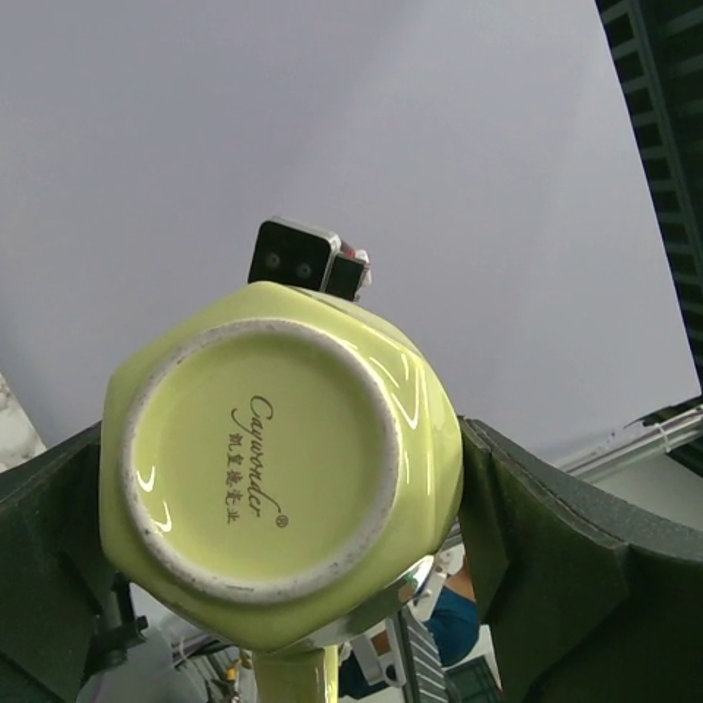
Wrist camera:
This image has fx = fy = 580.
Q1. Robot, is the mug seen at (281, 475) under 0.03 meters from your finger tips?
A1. Nope.

